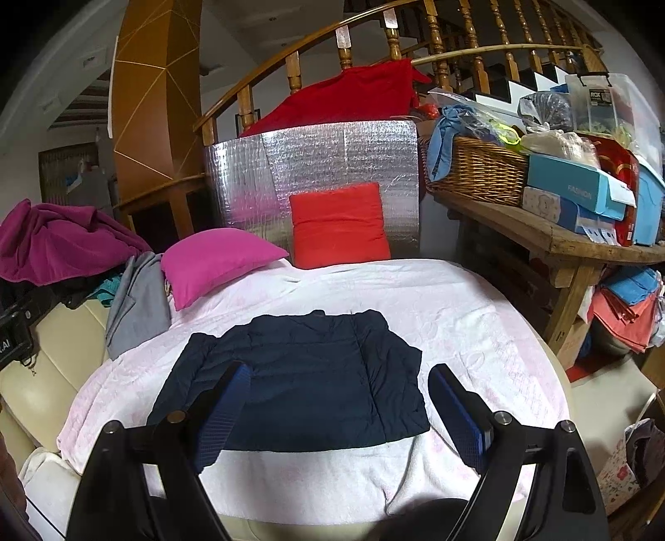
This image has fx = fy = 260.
I'd like the distance from the camera to the wooden bench @ (540, 233). [millimeters] -> 433 mm
I'd like the distance from the camera to the wicker basket @ (474, 167). [millimeters] -> 679 mm
I'd like the distance from the camera to the silver foil panel @ (316, 183). [millimeters] -> 1111 mm
